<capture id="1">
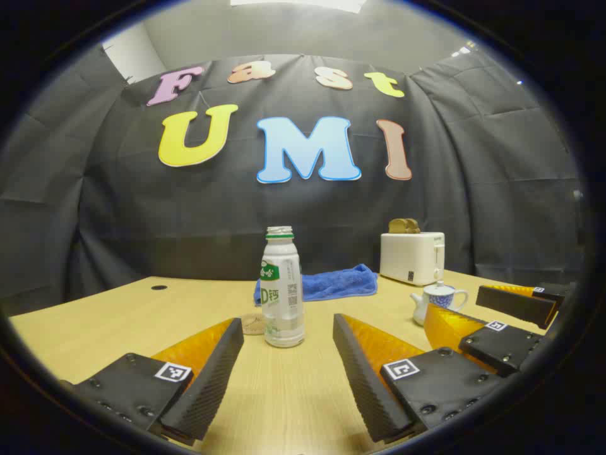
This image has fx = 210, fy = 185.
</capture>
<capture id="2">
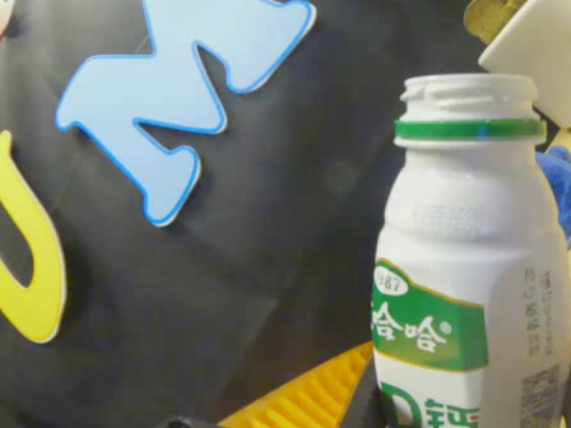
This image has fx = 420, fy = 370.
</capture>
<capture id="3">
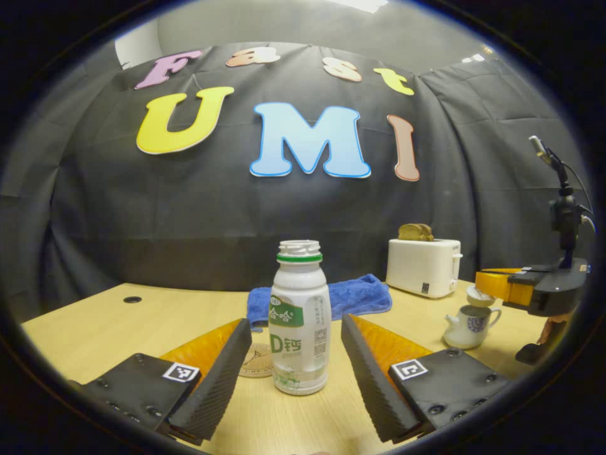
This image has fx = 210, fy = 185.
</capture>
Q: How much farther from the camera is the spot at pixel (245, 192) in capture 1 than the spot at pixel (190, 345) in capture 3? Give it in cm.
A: 58.5 cm
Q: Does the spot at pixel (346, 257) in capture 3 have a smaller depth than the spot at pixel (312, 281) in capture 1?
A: No
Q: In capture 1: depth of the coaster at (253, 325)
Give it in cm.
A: 34.7 cm
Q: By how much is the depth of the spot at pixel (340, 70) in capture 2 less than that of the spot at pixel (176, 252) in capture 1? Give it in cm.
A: 14.1 cm
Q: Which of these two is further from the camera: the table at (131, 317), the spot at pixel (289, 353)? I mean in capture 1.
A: The table at (131, 317)
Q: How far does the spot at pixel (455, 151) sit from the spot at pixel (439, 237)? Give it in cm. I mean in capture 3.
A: 49.5 cm
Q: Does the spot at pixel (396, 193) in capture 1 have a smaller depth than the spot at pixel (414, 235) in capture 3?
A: No
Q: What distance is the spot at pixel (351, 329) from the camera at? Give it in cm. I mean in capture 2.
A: 54.8 cm
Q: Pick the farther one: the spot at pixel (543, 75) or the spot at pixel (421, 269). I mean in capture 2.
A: The spot at pixel (543, 75)
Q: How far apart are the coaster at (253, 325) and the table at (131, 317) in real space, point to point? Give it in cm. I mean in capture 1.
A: 30.4 cm
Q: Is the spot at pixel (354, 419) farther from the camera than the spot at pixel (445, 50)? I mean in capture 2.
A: No
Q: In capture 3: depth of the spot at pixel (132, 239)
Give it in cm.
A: 48.4 cm
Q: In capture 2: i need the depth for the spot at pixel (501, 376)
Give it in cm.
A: 8.5 cm
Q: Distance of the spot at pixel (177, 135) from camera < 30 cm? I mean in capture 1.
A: No
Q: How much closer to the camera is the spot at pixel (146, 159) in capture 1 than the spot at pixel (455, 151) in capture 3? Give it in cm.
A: 10.3 cm
